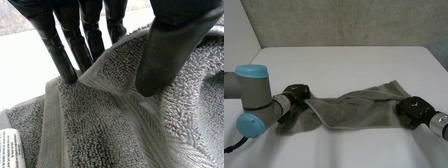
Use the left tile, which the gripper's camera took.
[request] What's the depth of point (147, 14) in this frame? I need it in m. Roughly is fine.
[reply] 0.60m
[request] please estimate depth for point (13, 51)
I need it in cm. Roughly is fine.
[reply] 37cm
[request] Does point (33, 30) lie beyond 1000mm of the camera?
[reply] Nope
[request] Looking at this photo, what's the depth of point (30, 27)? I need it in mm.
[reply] 535mm
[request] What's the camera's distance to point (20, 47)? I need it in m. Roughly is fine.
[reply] 0.39m
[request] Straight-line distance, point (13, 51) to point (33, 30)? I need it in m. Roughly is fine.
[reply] 0.19m
